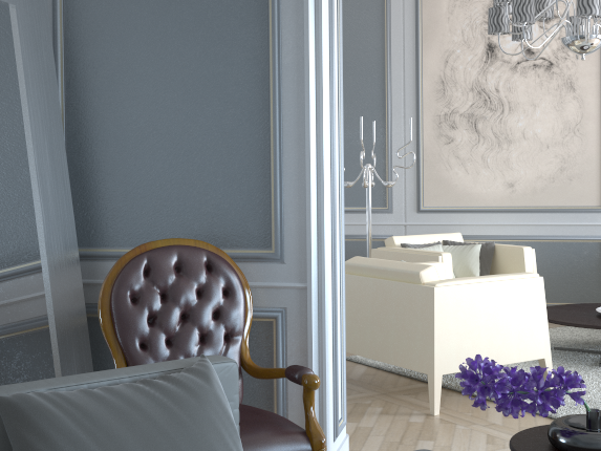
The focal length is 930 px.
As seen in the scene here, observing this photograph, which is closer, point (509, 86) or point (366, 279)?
point (366, 279)

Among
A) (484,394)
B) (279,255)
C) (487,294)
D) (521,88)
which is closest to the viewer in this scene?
(484,394)

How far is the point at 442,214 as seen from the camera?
21.6 feet

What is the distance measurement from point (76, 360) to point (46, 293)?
261 mm

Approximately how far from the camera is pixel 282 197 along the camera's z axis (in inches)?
121

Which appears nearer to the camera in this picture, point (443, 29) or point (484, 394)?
point (484, 394)

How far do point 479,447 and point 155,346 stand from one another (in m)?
1.39

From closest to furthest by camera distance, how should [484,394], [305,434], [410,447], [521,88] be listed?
[484,394] → [305,434] → [410,447] → [521,88]

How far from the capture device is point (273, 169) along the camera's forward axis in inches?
121

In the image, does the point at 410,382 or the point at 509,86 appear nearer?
the point at 410,382

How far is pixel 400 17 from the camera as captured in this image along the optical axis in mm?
6564

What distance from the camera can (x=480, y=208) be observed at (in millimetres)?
6515

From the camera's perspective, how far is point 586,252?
20.9ft

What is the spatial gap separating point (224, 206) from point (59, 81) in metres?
0.74

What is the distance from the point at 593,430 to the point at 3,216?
5.66 feet

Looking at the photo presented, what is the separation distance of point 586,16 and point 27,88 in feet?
9.41

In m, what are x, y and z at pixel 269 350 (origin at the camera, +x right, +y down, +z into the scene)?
(-0.11, 0.42, 3.12)

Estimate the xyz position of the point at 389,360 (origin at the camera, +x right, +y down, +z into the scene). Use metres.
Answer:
(0.40, 0.61, 4.24)

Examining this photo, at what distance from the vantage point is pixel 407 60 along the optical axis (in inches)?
259

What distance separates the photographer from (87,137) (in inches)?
127

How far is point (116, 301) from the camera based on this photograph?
9.24ft

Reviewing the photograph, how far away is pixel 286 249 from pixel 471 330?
1337 millimetres

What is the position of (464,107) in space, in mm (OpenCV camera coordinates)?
(1146, -827, 6504)
